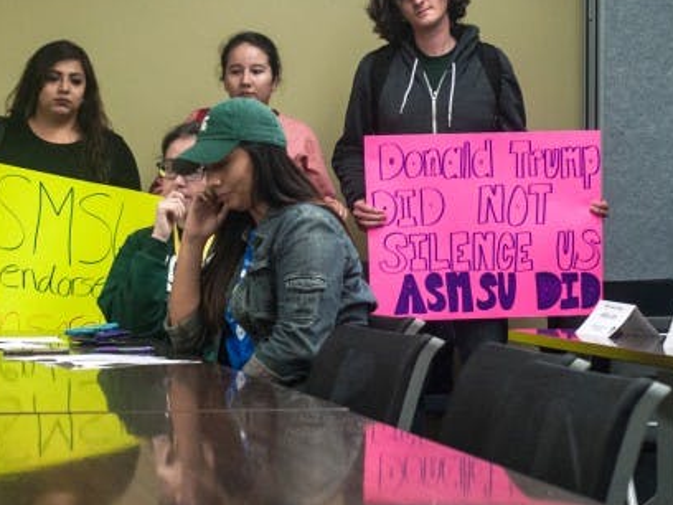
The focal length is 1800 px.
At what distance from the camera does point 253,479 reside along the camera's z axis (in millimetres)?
1976

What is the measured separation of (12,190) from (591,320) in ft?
5.81

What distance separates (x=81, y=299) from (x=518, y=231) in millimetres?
1329

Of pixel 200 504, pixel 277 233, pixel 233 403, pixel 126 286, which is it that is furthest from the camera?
pixel 126 286

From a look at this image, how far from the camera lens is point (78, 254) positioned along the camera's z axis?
17.8 feet

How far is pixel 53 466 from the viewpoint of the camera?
210 cm

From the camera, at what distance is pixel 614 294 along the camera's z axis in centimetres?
644

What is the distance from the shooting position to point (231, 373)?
359cm

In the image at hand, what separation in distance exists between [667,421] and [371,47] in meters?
3.12

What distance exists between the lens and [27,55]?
7031mm

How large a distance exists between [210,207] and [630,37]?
332 centimetres

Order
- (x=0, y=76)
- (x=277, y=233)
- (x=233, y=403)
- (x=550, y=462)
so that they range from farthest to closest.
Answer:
(x=0, y=76)
(x=277, y=233)
(x=233, y=403)
(x=550, y=462)

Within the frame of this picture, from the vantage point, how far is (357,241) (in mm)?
7284

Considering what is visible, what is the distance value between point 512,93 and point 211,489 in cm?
425

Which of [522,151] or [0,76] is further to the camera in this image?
[0,76]

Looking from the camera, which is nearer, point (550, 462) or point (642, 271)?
point (550, 462)

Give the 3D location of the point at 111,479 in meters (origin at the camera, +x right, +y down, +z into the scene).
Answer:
(-0.24, 0.25, 1.98)

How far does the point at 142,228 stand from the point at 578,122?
258 cm

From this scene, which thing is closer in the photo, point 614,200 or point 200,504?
point 200,504

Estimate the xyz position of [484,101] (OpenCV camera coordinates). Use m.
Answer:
(0.49, -0.50, 5.97)

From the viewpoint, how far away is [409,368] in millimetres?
3065

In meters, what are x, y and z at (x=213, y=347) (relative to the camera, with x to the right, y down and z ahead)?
(-0.30, 0.23, 4.48)

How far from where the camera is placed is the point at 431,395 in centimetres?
570
